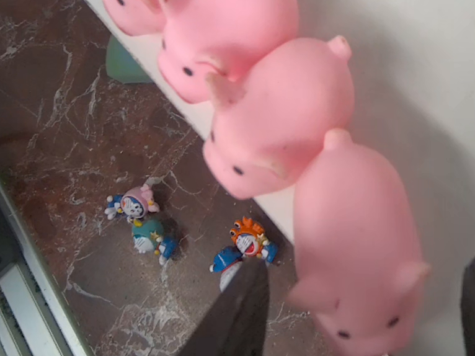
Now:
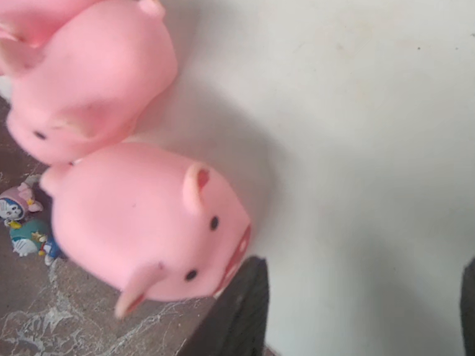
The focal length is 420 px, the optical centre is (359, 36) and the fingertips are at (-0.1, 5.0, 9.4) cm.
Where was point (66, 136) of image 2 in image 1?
[262, 175]
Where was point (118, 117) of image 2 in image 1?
[306, 157]
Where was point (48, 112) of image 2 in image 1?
[249, 150]
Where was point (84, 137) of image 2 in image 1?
[279, 178]
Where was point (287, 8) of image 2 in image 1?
[456, 50]
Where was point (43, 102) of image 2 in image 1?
[245, 139]
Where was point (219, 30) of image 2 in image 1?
[387, 69]
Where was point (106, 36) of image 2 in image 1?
[301, 76]
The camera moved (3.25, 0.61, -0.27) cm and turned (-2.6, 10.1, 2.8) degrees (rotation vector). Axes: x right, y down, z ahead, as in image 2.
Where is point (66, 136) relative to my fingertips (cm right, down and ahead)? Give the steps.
Match in image 1: (262, 175)
Lens distortion: small
Without the rotation = (262, 175) rotated by (2.6, -10.1, -2.8) degrees = (189, 168)
Parallax in x = 189 − 66 = 123 px
Pixels from centre = 189 − 359 = -170 px
Depth = (focal length × move right − pixels from centre × move ahead) ÷ parallax = (420 × 3.25 − (-170) × (-0.27)) ÷ 123 = (1365 − 45.9) ÷ 123 = 1319.1 ÷ 123 = 10.7 cm
Right of the camera ≈ -7.5 cm
Down from the camera ≈ 2.4 cm
Offset = (right, down, depth) − fingertips = (-7.5, 2.4, 10.7) − (-0.1, 5.0, 9.4) = (-7.4, -2.6, 1.3) cm
Is that point where the fingertips would close? no
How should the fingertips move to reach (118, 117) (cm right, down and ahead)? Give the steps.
Match in image 1: (306, 157)
Lens distortion: small
Without the rotation = (306, 157) rotated by (2.6, -10.1, -2.8) degrees = (235, 145)
Parallax in x = 235 − 118 = 117 px
Pixels from centre = 235 − 359 = -124 px
Depth = (focal length × move right − pixels from centre × move ahead) ÷ parallax = (420 × 3.25 − (-124) × (-0.27)) ÷ 117 = (1365 − 33.48) ÷ 117 = 1331.52 ÷ 117 = 11.4 cm
Right of the camera ≈ -6.5 cm
Down from the camera ≈ 2.0 cm
Offset = (right, down, depth) − fingertips = (-6.5, 2.0, 11.4) − (-0.1, 5.0, 9.4) = (-6.4, -3.0, 2.0) cm
Is that point where the fingertips would close? no
